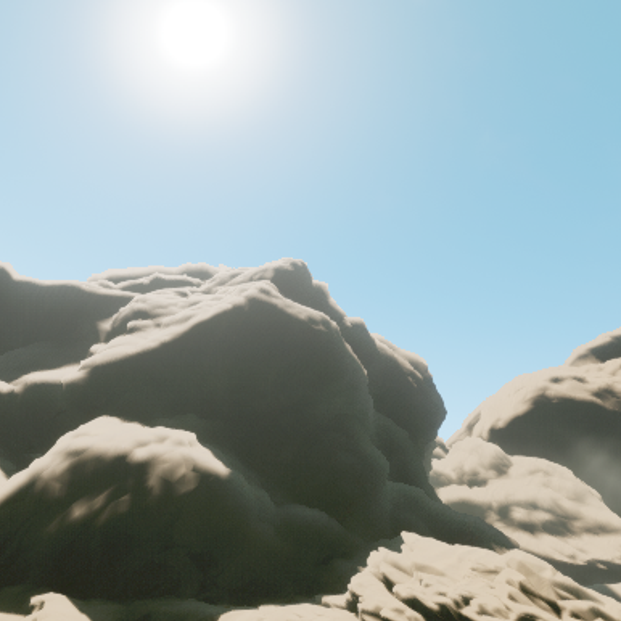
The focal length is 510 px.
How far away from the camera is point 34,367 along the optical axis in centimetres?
3903

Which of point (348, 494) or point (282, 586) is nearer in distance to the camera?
point (282, 586)

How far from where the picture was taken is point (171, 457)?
26.0 m

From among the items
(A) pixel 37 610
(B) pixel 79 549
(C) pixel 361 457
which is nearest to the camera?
(A) pixel 37 610

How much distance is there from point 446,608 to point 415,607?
1.18m

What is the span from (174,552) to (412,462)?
3797cm

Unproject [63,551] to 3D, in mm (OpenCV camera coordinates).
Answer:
(-9750, 9377, 22140)

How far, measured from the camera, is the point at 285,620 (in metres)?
20.5

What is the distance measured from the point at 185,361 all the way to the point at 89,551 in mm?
18108

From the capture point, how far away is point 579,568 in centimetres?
7074

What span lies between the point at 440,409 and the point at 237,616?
5177 cm

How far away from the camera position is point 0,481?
89.7 ft

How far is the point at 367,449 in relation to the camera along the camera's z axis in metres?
40.8

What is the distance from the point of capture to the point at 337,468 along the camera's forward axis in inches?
1460

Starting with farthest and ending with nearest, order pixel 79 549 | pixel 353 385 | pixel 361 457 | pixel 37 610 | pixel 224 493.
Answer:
pixel 353 385
pixel 361 457
pixel 224 493
pixel 79 549
pixel 37 610

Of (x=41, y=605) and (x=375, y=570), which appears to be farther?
(x=375, y=570)

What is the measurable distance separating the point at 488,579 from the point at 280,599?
1066 cm

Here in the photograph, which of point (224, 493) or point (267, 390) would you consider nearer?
point (224, 493)

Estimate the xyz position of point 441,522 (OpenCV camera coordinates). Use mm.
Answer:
(10943, 17241, 45249)

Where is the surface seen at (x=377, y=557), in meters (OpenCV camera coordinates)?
(2.86, 10.24, 23.27)

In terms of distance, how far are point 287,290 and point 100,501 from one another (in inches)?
1387

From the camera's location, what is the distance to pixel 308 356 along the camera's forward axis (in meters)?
42.8

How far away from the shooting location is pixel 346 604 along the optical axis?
22156 mm
